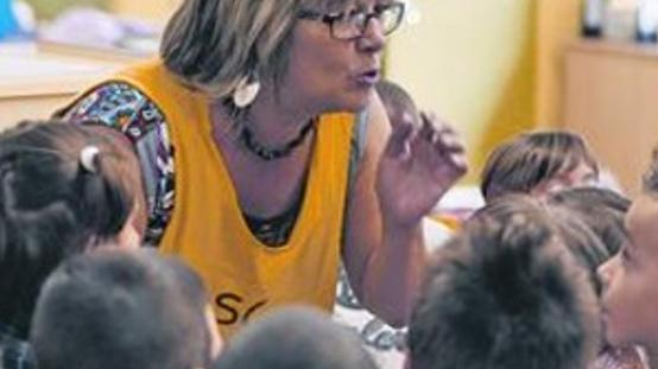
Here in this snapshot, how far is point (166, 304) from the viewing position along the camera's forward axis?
1.76m

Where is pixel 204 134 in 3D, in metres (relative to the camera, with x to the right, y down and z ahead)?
(-0.15, -0.06, 2.53)

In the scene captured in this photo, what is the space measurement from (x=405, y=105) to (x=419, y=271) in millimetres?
340

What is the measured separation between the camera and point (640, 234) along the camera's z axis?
7.24ft

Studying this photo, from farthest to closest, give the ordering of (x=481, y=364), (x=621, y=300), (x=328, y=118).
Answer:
1. (x=328, y=118)
2. (x=621, y=300)
3. (x=481, y=364)

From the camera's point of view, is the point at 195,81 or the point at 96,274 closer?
the point at 96,274

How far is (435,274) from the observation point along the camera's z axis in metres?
1.85

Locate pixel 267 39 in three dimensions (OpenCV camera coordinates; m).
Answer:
(-0.07, -0.18, 2.51)

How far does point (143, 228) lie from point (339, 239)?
0.95ft

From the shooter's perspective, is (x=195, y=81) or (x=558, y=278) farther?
(x=195, y=81)

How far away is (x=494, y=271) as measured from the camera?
5.94 ft

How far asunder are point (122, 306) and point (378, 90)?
116cm

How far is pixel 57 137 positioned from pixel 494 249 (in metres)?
0.53

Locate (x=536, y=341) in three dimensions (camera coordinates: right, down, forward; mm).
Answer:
(181, 137, 1781)

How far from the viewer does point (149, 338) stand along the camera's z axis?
5.69 feet

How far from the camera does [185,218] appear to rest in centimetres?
251

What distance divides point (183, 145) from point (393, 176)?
263 millimetres

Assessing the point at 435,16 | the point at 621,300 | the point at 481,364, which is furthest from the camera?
the point at 435,16

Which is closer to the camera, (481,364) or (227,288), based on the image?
(481,364)

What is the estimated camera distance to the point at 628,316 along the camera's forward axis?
217cm

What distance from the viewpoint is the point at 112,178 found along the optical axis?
6.90ft

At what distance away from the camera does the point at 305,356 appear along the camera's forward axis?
1557mm

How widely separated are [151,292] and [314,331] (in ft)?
0.76
